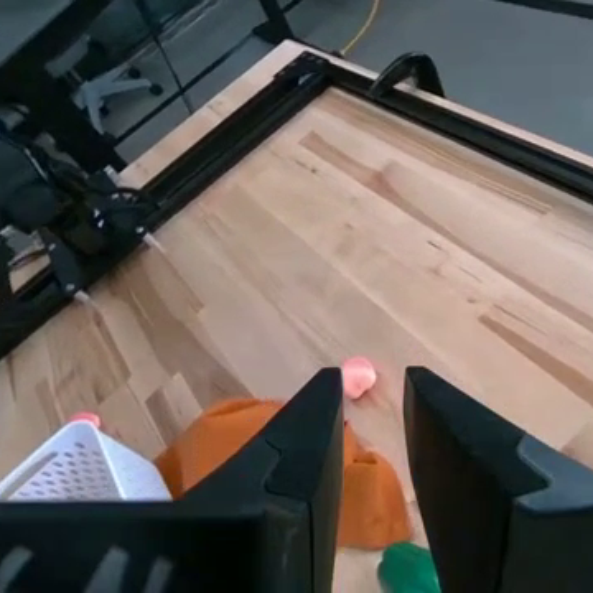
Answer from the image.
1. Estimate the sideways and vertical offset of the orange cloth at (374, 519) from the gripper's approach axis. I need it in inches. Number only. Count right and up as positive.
0.8, -8.3
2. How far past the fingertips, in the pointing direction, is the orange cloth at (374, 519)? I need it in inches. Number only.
7.4
